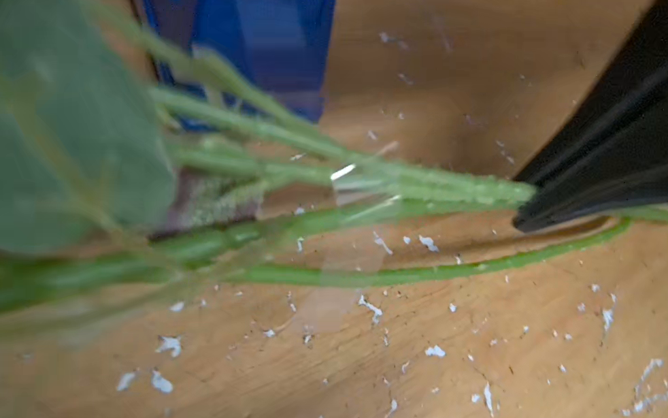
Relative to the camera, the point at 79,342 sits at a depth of 158 millimeters.
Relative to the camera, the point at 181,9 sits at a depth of 168 millimeters.
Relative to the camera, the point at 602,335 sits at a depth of 227 millimeters.
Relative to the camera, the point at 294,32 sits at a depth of 171 millimeters.
